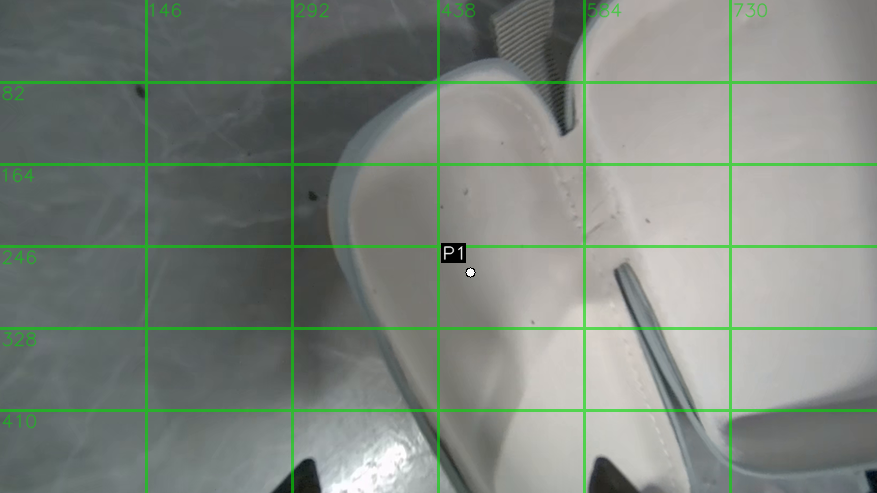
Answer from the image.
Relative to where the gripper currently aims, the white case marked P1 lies 7 mm right and 35 mm up.
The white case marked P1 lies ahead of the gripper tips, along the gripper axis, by 44 mm.
